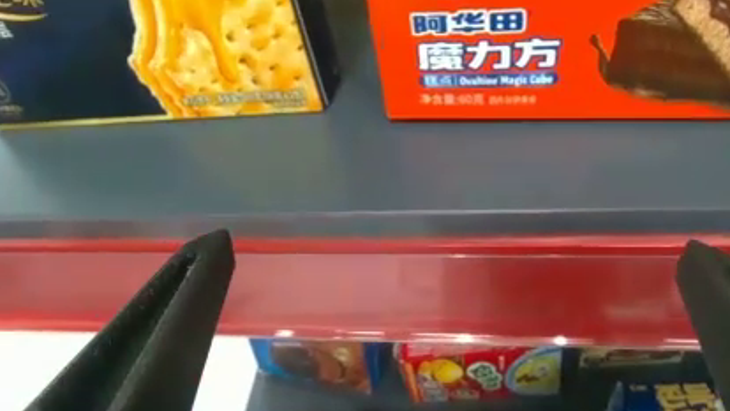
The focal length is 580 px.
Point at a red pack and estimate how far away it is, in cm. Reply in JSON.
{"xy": [450, 371], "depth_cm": 54.3}
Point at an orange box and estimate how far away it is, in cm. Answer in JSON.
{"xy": [512, 41], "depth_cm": 20.3}
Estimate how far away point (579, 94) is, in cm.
21.6
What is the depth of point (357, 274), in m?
0.205
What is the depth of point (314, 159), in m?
0.224
